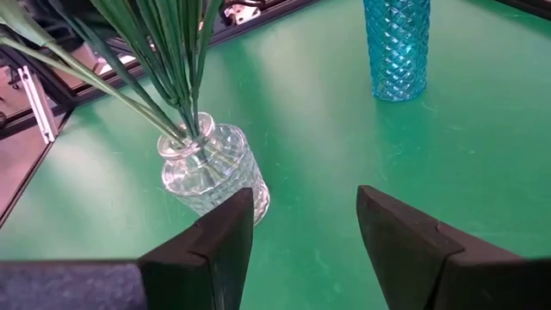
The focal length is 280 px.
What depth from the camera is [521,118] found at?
230 mm

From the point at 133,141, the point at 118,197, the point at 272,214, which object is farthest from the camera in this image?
the point at 133,141

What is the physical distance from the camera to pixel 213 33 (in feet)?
1.78

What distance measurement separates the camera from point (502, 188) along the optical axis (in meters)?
0.20

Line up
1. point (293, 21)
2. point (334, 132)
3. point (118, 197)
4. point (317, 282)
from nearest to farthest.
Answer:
point (317, 282), point (334, 132), point (118, 197), point (293, 21)

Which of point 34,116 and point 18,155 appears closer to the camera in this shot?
point 18,155

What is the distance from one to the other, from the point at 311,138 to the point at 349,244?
12.2cm

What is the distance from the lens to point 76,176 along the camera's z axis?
40.2 centimetres

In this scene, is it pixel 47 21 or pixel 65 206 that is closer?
pixel 47 21

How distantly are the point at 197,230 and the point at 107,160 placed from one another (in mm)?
399

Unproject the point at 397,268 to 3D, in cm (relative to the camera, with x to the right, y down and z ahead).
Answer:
(3.4, 3.1, 7.6)

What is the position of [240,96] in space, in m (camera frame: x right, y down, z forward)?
(-0.048, -0.081, 0.396)

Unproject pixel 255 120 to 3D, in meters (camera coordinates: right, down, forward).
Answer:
(-0.024, -0.040, 0.347)

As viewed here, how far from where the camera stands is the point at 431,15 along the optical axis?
0.37 meters

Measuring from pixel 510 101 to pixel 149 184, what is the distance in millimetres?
378

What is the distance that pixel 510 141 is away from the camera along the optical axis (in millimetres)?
220

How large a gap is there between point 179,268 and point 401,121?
267 millimetres

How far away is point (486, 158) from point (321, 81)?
19.9 cm

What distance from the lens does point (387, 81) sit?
27.3 centimetres

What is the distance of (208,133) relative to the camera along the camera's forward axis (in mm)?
192

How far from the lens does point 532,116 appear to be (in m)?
0.23

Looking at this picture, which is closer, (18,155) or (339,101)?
(339,101)

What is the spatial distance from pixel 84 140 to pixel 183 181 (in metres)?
0.37
